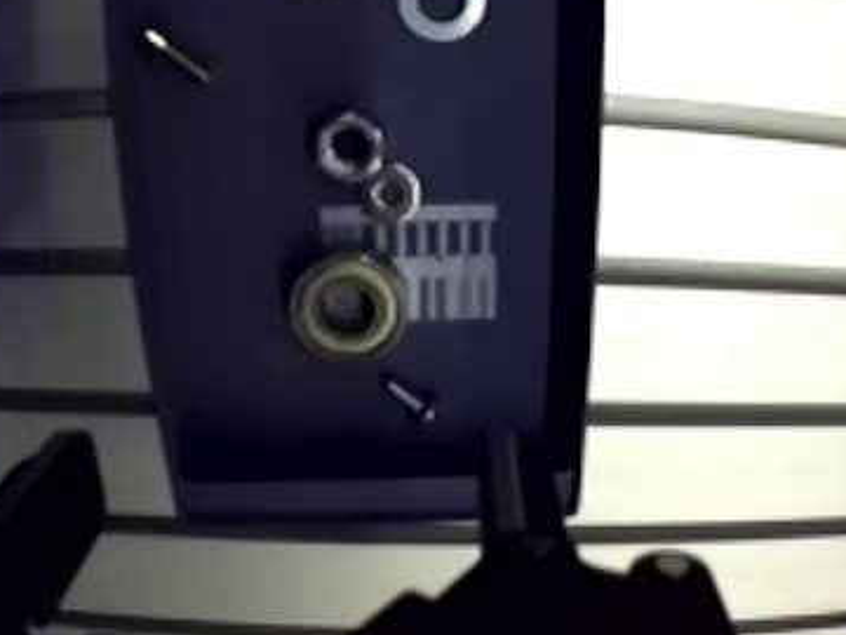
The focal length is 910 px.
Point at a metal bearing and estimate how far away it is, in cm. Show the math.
Location: (351, 295)
Endpoints: (290, 306), (405, 306)
Apparent size = 405 - 290 = 115 px
Real size ≈ 3.3 cm
Depth = focal length × real size / apparent size = 910 × 3.3 / 115 = 26.1 cm
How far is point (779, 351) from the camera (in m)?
0.288
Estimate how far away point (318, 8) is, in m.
0.230
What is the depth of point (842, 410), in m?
0.305
